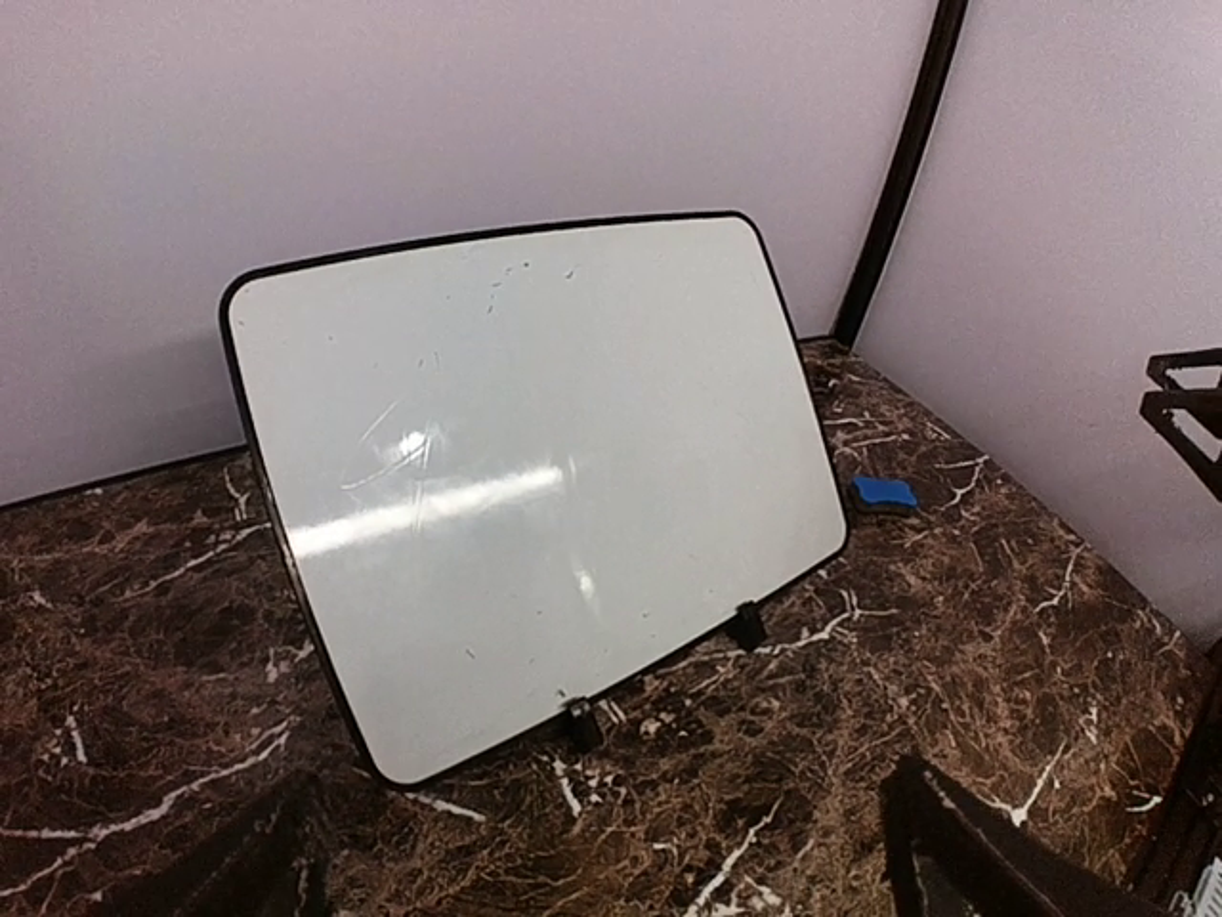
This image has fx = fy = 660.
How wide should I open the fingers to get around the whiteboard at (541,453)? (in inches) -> 11.3 in
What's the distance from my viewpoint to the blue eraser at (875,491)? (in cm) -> 61.3 cm
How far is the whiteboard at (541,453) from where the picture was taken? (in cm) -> 39.0 cm
